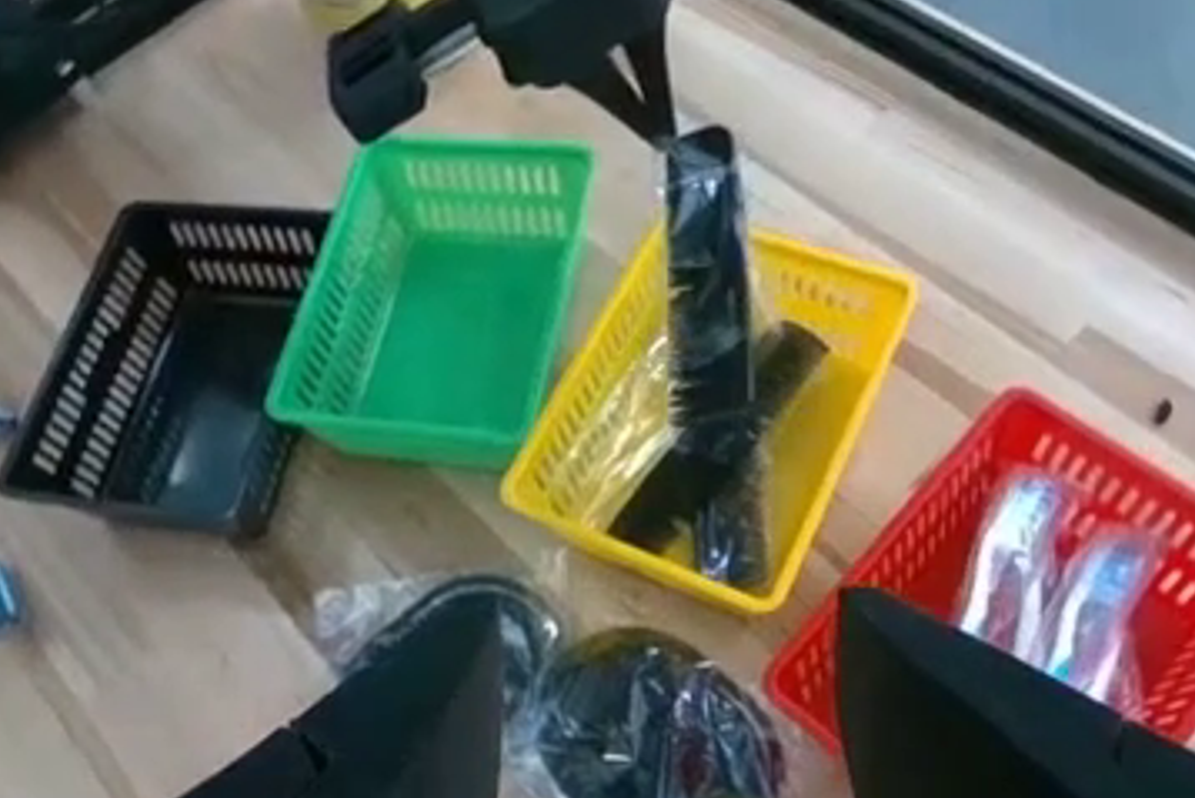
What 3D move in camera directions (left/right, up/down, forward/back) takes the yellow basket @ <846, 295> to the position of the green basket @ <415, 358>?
left: 187 millimetres, down: 21 millimetres, forward: 66 millimetres
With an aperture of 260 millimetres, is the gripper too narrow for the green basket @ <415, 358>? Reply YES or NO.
NO
